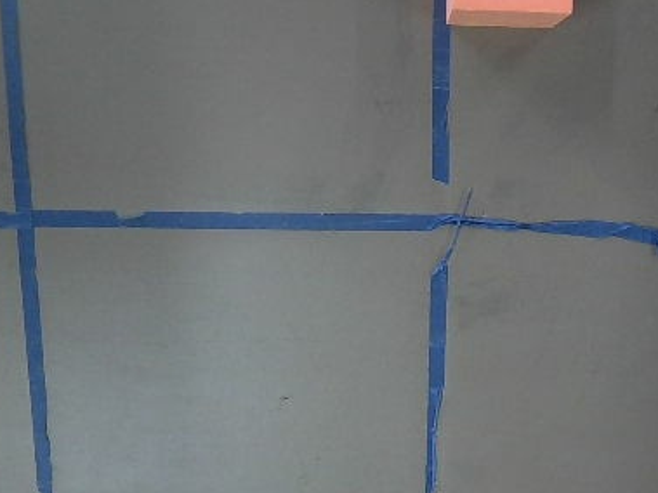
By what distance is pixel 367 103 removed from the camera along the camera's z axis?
1.513 ft

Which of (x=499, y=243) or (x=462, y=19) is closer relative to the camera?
(x=462, y=19)

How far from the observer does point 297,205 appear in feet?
1.554

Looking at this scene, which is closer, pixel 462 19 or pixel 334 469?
pixel 462 19

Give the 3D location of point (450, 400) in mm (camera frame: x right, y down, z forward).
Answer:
(73, 93, 479)

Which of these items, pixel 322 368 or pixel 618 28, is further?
pixel 322 368

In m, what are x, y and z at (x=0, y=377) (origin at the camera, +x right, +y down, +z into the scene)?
(-0.197, 0.080, 0.509)

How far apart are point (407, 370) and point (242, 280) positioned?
0.366ft

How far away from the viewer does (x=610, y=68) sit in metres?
0.443

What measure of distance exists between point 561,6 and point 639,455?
0.269 metres

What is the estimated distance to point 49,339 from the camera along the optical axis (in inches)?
19.76

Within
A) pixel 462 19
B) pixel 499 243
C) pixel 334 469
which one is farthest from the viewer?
pixel 334 469

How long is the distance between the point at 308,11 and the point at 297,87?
4.1cm

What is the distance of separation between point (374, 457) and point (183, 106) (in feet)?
0.771

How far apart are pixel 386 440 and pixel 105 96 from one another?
0.258 meters

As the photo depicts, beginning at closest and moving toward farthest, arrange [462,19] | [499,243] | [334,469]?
[462,19]
[499,243]
[334,469]

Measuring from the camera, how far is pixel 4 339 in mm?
505

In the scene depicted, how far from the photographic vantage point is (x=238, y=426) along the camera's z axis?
0.496m

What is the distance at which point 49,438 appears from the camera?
0.511 meters

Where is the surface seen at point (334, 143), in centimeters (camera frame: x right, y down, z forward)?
(0.3, -5.8, 46.6)

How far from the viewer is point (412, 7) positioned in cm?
45.2

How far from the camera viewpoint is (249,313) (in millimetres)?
486

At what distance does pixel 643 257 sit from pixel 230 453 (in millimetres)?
276
